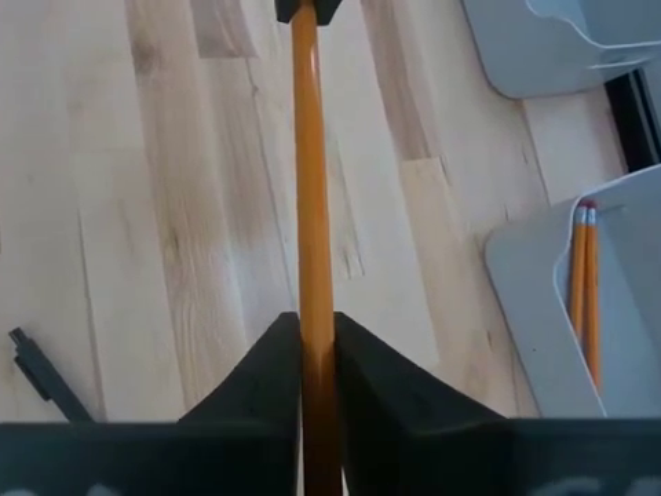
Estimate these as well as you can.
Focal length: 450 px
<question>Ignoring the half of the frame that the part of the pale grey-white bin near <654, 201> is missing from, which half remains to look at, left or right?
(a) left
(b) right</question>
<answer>b</answer>
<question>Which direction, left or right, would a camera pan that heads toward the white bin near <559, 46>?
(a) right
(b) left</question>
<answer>a</answer>
